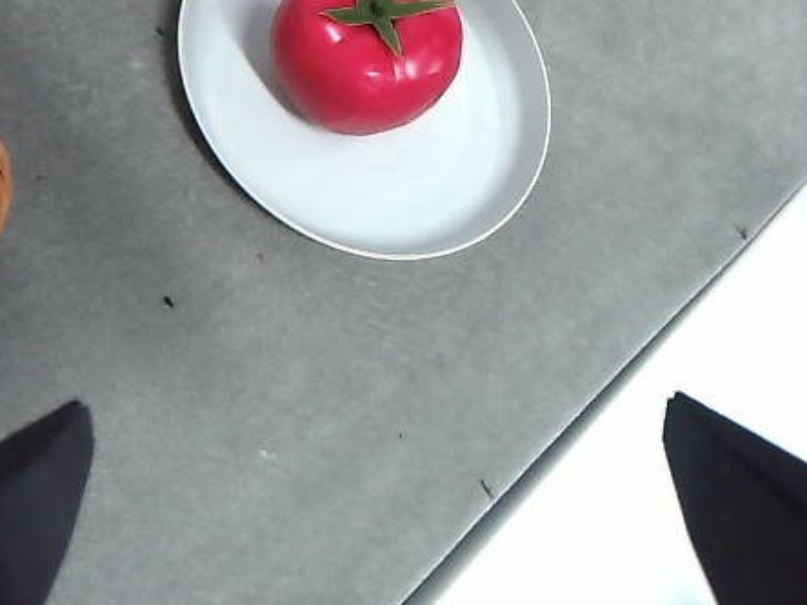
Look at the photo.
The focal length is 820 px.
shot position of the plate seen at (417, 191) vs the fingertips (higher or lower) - Higher
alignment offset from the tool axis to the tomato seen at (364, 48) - Left: 0.8cm; up: 1.9cm
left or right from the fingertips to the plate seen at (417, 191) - Right
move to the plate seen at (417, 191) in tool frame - Right: 1.6cm; down: 5.3cm; forward: 26.7cm
